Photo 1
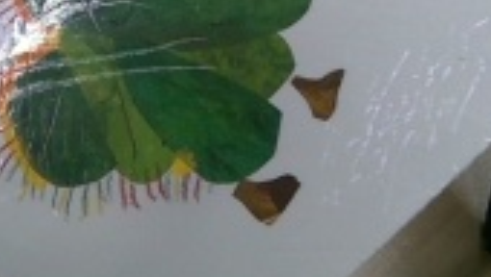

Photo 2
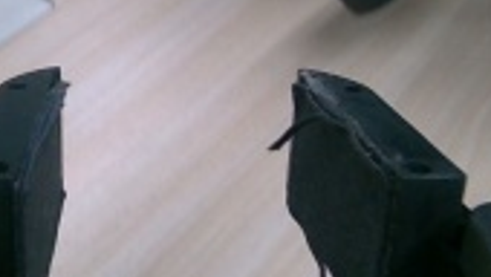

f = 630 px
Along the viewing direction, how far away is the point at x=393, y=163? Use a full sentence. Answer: In this image, the depth of the point at x=393, y=163 is roughly 7.9 centimetres.
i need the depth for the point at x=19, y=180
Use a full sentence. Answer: From the viewpoint of this photo, the point at x=19, y=180 is 7.0 centimetres away.
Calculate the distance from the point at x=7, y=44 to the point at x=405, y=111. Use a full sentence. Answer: Measured point to point, the point at x=7, y=44 and the point at x=405, y=111 are 17.2 centimetres apart.
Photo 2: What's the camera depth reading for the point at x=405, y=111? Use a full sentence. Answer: In camera coordinates, the point at x=405, y=111 has a depth of 28.0 centimetres.
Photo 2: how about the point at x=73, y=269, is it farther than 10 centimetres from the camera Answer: yes
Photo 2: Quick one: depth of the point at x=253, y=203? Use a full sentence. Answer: Relative to the camera, the point at x=253, y=203 sits at a depth of 23.5 centimetres.
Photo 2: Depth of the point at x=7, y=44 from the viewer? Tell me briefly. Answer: The camera depth at the point at x=7, y=44 is 25.7 centimetres.
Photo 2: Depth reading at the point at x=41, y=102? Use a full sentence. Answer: The distance from the camera to the point at x=41, y=102 is 8.8 centimetres.
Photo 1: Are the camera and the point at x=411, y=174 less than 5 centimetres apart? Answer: no
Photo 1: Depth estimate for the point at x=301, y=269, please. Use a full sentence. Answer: From the lens, the point at x=301, y=269 is about 7.0 centimetres away.
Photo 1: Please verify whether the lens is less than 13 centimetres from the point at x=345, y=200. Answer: yes
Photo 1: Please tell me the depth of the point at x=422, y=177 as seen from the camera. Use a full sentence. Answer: The range from the camera to the point at x=422, y=177 is 7.1 centimetres.
